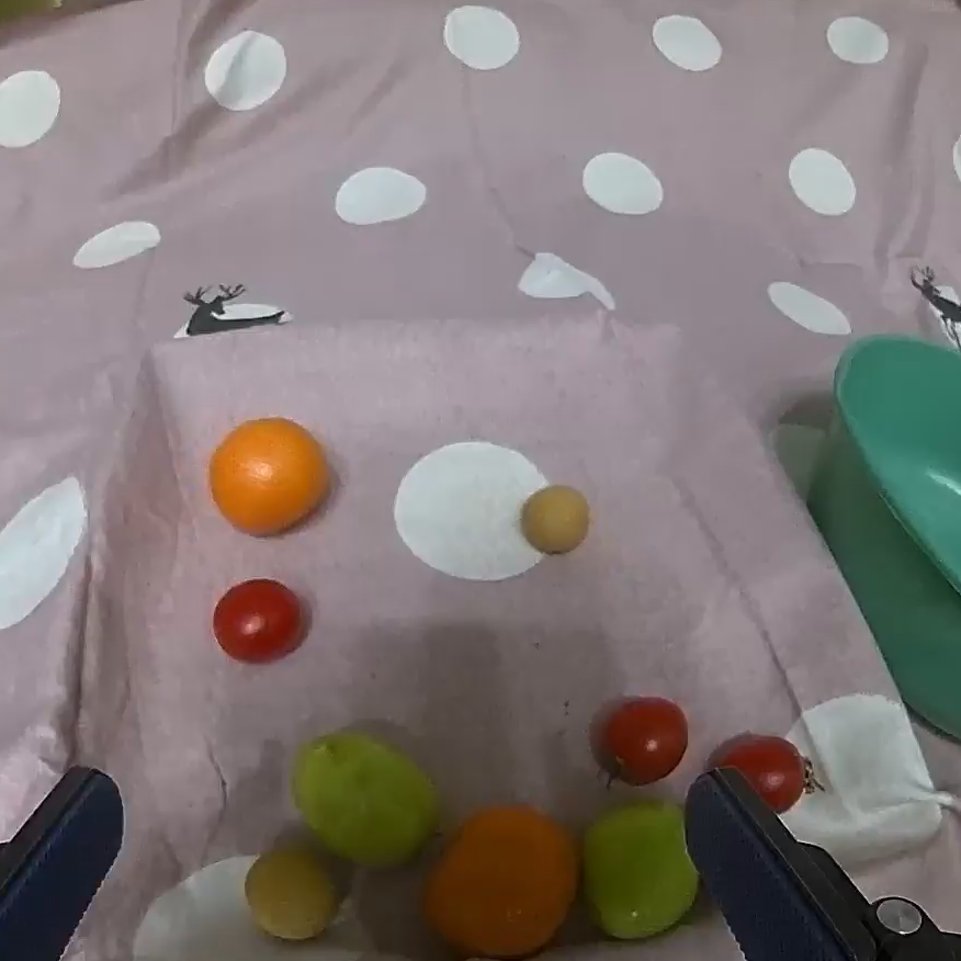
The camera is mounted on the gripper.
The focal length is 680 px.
If a strip of tape covers one side edge of the picture far enough to hide the tomato at pixel (256,620) but not the orange at pixel (499,892), which edge is it on: left or right?
left
If someone pokes the right side of the orange at pixel (499,892) from the camera's perspective, does it slide closer or farther with respect to the tomato at pixel (256,620)?
closer
If a scanner read this picture from top to bottom, which of the tomato at pixel (256,620) or the orange at pixel (499,892) would get scanned first?
the tomato
